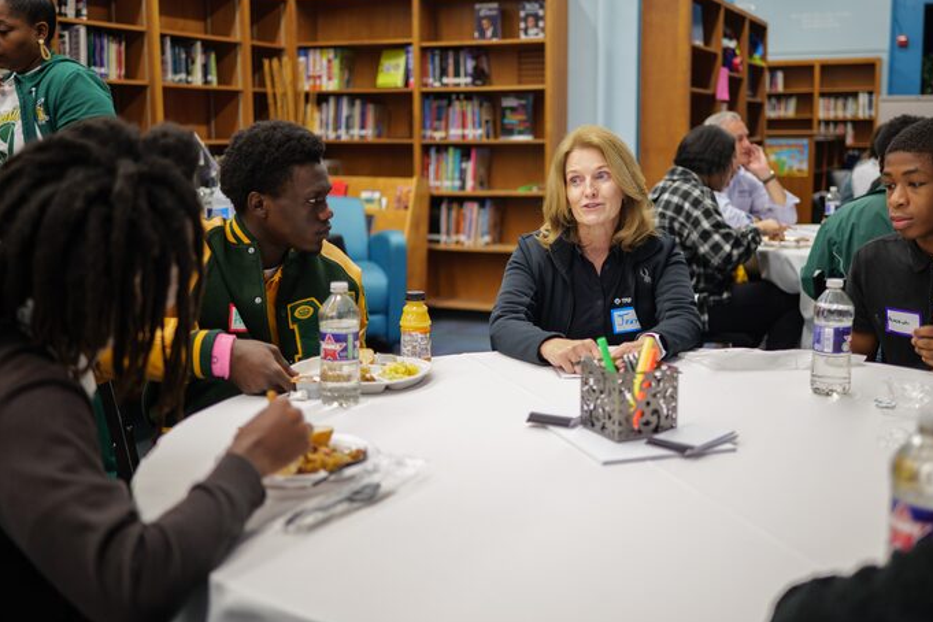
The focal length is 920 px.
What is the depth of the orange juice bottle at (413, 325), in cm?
225.8
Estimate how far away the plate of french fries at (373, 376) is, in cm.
198.4
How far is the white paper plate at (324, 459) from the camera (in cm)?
132.1
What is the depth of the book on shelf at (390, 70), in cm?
704.7
